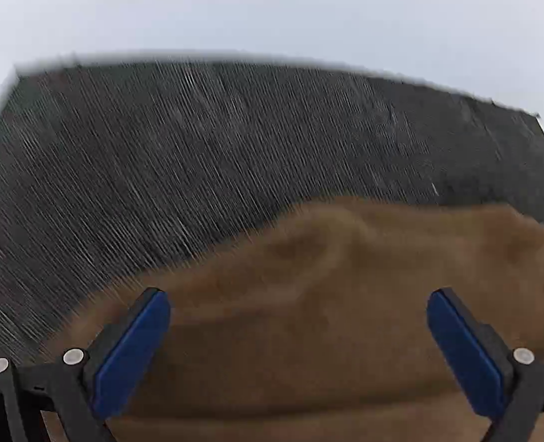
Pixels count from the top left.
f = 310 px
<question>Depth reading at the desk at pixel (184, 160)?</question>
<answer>20.3 centimeters, roughly.</answer>
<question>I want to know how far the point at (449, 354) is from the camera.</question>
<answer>The camera is 8.3 centimeters from the point at (449, 354).</answer>
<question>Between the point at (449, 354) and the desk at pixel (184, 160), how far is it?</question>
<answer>18.9 centimeters</answer>
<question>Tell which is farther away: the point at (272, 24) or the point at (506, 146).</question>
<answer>The point at (506, 146) is more distant.</answer>
